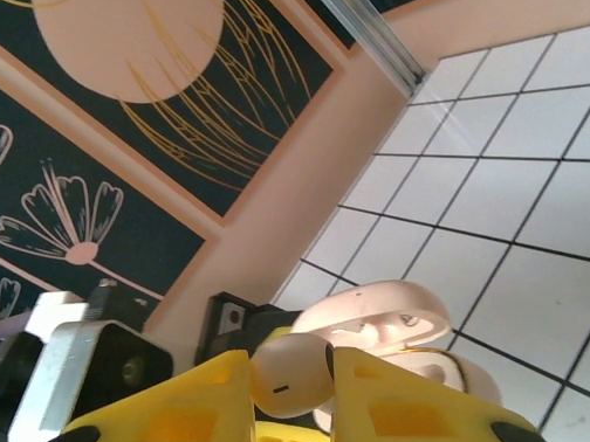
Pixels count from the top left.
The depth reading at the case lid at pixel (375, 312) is 12.6 centimeters.
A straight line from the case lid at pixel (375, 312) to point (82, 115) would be 59.3 centimeters long.
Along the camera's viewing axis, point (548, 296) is 38.7 centimeters out.
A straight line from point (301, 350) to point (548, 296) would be 36.6 centimeters long.
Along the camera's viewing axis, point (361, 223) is 63.9 centimeters out.
